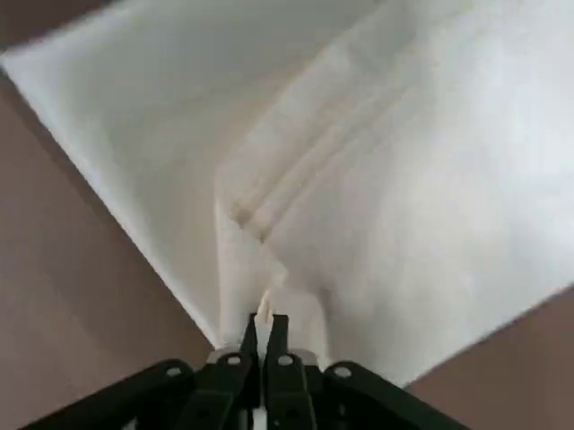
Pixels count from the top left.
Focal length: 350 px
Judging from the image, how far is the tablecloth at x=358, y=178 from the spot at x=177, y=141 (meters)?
Around 0.10 meters, point to point.
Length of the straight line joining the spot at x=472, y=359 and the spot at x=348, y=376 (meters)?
Roughly 0.23 meters in a straight line.
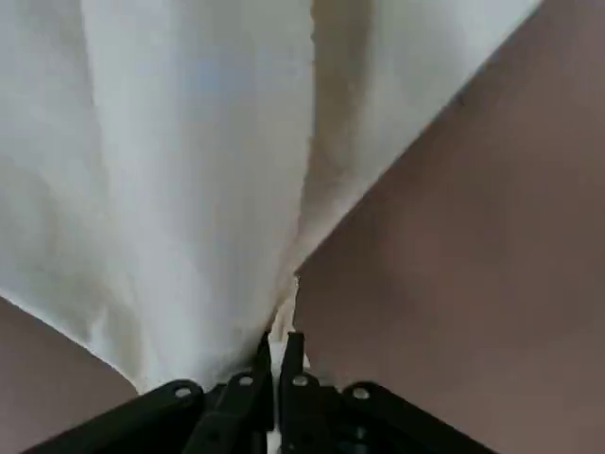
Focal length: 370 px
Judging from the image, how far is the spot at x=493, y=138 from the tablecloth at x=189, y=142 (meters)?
Around 0.15 meters, point to point.
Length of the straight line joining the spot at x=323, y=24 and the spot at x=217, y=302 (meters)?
Roughly 0.12 meters in a straight line.
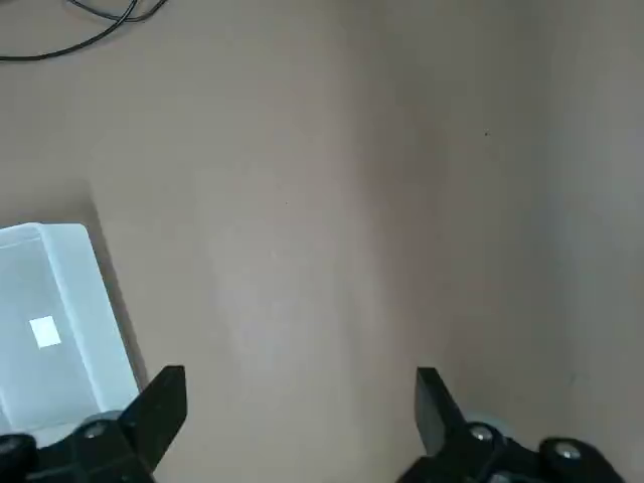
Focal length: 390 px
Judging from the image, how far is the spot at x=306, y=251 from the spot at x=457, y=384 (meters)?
Around 0.31 meters, point to point.
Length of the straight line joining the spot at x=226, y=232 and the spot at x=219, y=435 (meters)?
Roughly 0.33 meters in a straight line.
